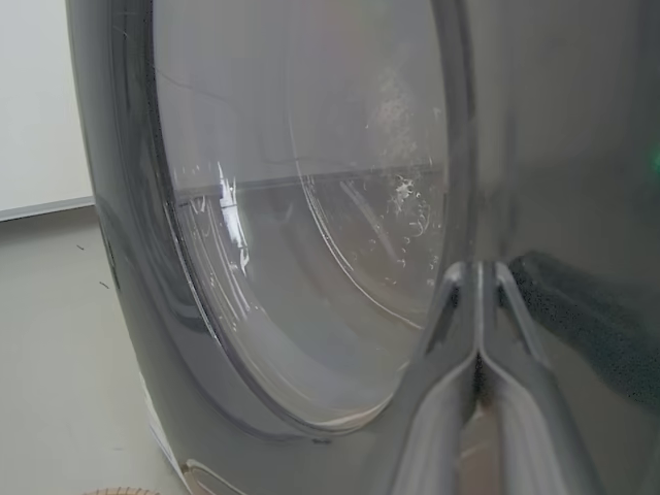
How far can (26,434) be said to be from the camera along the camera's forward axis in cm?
62.9

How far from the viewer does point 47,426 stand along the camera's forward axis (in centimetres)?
64.1

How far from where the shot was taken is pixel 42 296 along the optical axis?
90.6 centimetres

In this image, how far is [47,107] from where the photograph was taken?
95.0 centimetres

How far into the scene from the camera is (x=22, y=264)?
0.99 meters

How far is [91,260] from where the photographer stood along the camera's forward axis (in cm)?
102.1

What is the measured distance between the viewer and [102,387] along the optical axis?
70.8 cm

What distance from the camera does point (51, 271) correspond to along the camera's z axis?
98.1cm
